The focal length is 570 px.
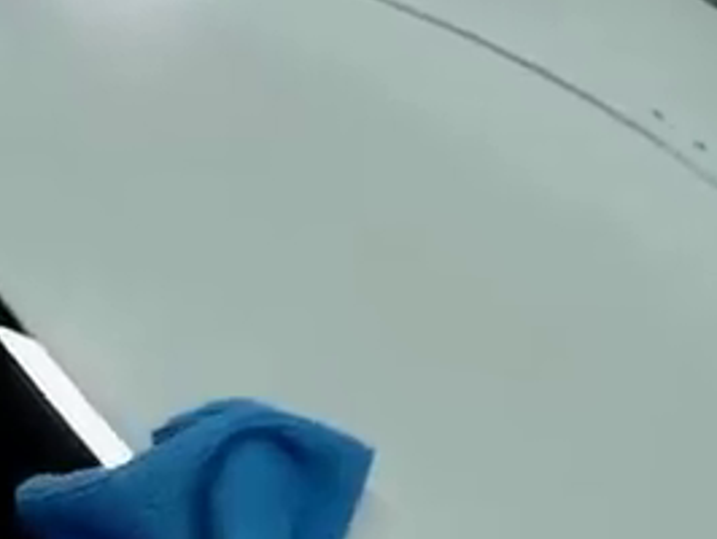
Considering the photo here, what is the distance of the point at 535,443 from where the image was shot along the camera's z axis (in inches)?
6.51

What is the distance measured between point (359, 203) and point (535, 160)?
3.99 inches

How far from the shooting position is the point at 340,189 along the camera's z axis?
226mm

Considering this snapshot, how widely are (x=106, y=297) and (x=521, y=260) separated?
0.153m

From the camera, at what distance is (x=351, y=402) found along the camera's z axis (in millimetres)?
163

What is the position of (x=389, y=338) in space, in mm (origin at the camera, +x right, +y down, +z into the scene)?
(10, 22, 182)

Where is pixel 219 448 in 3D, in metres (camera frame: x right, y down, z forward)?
(-0.029, 0.039, 0.116)

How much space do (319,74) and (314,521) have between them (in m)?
0.233

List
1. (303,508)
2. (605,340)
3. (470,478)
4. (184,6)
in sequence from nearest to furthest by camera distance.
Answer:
1. (303,508)
2. (470,478)
3. (605,340)
4. (184,6)

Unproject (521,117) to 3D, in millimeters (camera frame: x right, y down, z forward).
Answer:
(91, -82, 294)

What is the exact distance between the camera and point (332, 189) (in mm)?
225

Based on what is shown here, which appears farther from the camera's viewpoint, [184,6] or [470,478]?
[184,6]

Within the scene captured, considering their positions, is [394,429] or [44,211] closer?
[394,429]

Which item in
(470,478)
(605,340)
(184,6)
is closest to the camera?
(470,478)

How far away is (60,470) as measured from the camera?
0.416 ft

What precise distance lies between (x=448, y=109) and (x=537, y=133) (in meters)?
0.049

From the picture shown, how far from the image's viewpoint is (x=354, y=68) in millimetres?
298

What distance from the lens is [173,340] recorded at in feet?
0.547

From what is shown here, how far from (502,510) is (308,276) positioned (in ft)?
0.324

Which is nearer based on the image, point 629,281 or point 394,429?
point 394,429

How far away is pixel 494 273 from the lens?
209 millimetres

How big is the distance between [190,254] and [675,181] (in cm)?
26.4

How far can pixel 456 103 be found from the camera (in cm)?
28.9
